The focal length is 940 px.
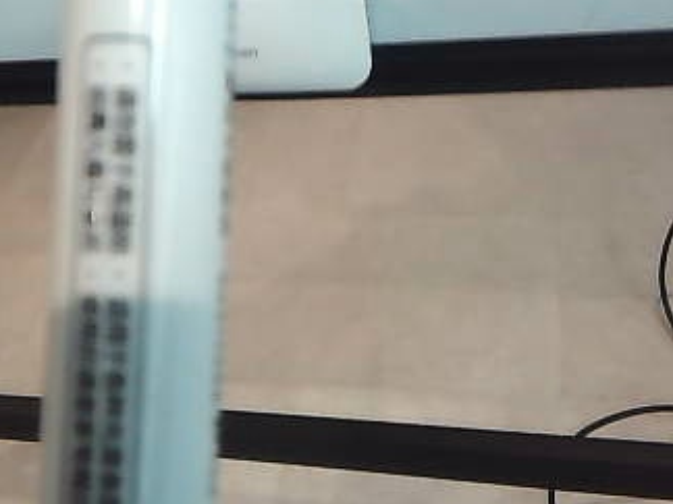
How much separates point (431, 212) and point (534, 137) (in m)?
0.22

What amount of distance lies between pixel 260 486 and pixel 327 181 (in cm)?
53.8

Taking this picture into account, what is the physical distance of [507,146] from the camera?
58.06 inches

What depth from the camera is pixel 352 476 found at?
1.10 m

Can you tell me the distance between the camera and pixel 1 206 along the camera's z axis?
1.58m

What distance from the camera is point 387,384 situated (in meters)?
1.19

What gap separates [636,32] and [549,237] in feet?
2.91

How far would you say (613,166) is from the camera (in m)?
1.40

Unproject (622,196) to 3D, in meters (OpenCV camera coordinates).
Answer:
(0.389, -0.080, 1.358)

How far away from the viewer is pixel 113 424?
0.07 m

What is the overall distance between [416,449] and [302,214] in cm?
74.6

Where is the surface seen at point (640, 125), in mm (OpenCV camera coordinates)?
(447, -190, 1456)

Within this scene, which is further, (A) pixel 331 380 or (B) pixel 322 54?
(A) pixel 331 380

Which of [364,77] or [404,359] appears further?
[404,359]

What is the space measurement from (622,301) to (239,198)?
1.914 ft

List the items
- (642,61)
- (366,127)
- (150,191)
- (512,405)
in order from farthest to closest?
(366,127) > (512,405) > (642,61) > (150,191)

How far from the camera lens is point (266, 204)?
1466 mm

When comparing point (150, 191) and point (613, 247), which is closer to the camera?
point (150, 191)

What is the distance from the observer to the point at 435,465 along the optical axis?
0.73m

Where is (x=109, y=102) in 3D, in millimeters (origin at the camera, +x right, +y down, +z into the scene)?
(-18, -12, 72)

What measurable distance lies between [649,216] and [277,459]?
0.75 metres

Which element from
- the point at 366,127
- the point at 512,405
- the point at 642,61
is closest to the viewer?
the point at 642,61

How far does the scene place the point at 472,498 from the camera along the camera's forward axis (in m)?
1.06
